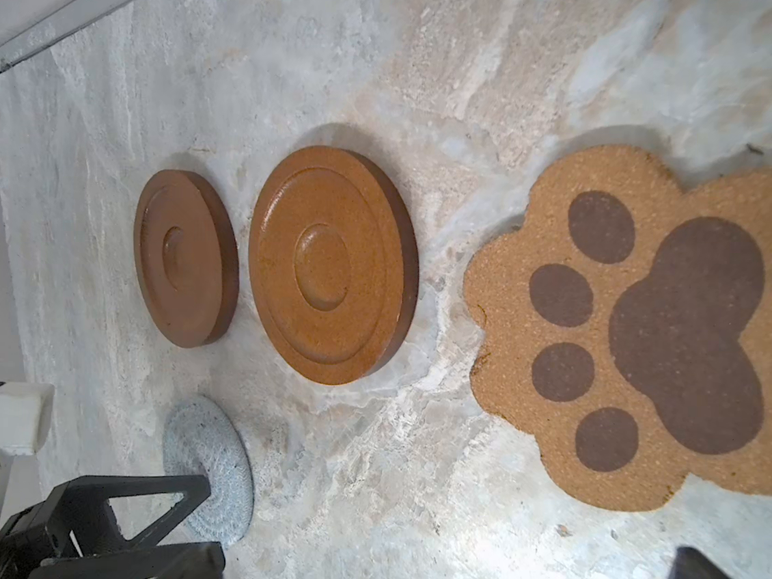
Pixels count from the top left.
Q1. Which side of the fingers is the paw-shaped coaster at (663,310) on, and how far over?
A1. Right by 0.076 m

Q2. Going by the picture from the wrist, should the gripper shift up or shift down to point at the paw-shaped coaster?
A2. Up

